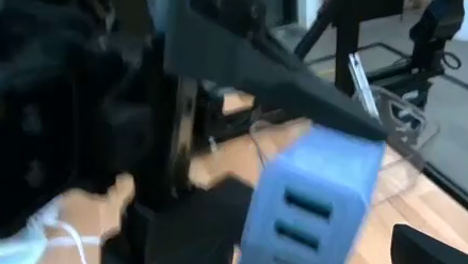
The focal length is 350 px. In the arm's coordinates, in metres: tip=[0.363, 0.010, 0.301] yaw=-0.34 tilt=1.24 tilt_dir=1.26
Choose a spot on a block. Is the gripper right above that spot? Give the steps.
Block: at (307, 228)
Going straight down, the gripper lands at: (311, 238)
Error right in the picture ≈ -0.001 m
Error up in the picture ≈ -0.014 m, ignoring height (the point only appears above the landing spot because of the viewpoint)
Picture right, in the arm's axes = (cos(yaw), sin(yaw)) = (cos(-0.34), sin(-0.34)) = (0.943, -0.333)
Picture up, in the arm's axes = (-sin(yaw), cos(yaw)) = (0.333, 0.943)
Move = error right * picture right + error up * picture up = -0.001 * (0.943, -0.333) + (-0.014) * (0.333, 0.943) = (-0.006, -0.013) m
Target = tip + move = (0.363, 0.010) + (-0.006, -0.013) = (0.357, -0.003) m
Length of the move = sqrt((-0.006)^2 + (-0.013)^2) = 0.014 m
Lined up (within 0.02 m)? 0.014 < 0.02, so yes
